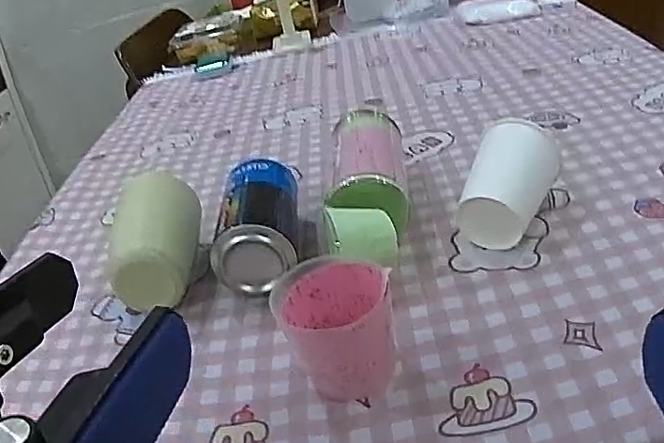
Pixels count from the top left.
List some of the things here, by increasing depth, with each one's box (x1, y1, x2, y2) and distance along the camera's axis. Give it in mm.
- pink plastic cup: [270, 257, 395, 402]; 342 mm
- pale green cup: [323, 206, 399, 269]; 389 mm
- blue beverage can: [210, 158, 299, 297]; 392 mm
- white paper cup: [457, 119, 561, 250]; 426 mm
- pink and green can: [324, 107, 409, 237]; 434 mm
- brown wooden chair: [115, 8, 190, 98]; 1066 mm

